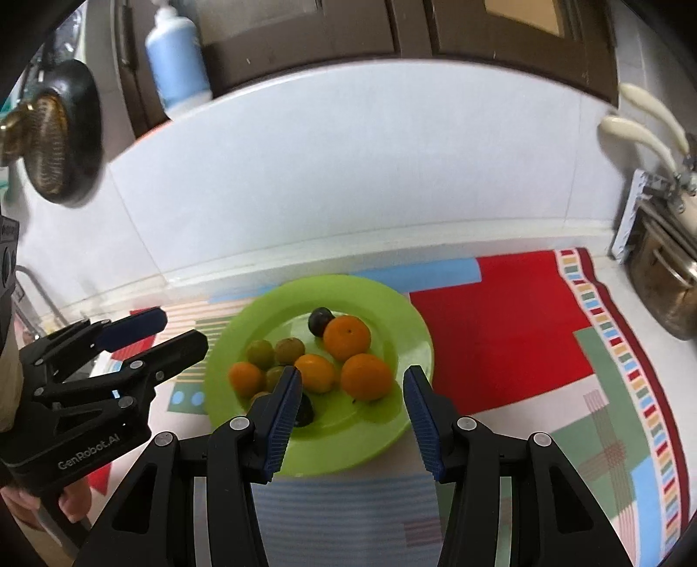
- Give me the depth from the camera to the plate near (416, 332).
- 237 millimetres
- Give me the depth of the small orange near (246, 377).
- 215 millimetres
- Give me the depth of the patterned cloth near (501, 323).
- 247 millimetres
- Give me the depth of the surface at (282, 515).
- 149 millimetres
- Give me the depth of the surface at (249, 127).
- 208 millimetres
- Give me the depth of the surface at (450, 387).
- 212 millimetres
